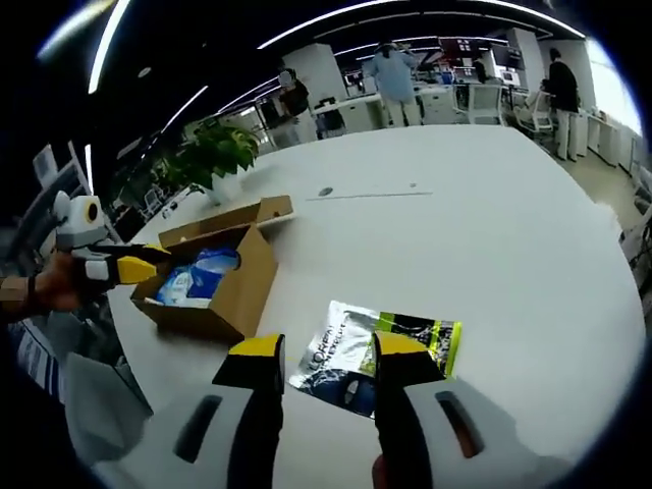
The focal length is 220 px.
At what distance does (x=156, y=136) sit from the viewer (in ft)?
13.461

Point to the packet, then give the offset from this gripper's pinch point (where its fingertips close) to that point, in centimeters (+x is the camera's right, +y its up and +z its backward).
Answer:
[347, 346], offset (1.2, -6.1, -8.7)

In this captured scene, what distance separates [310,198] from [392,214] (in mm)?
227

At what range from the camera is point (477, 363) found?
149 mm

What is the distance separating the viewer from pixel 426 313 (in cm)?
21.6

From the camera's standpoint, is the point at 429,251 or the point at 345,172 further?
the point at 345,172

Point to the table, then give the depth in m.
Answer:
(489, 234), 0.259 m

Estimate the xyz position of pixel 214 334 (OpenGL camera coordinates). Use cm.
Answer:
(-16.5, -13.8, -26.2)

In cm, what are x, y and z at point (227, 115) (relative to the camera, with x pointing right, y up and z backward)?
(-281.7, 356.4, -486.9)

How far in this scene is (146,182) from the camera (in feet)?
13.674

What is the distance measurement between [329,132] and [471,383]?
4.711 metres

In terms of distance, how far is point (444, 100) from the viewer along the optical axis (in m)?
1.950

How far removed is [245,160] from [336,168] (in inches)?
12.69

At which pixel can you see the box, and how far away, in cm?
(226,283), 23.5 cm

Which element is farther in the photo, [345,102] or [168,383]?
[345,102]

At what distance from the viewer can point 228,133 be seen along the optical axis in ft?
2.072

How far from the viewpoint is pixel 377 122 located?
112.19 inches

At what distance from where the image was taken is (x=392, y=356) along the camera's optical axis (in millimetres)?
83

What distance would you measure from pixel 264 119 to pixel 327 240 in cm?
608.5

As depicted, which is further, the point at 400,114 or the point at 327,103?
the point at 327,103
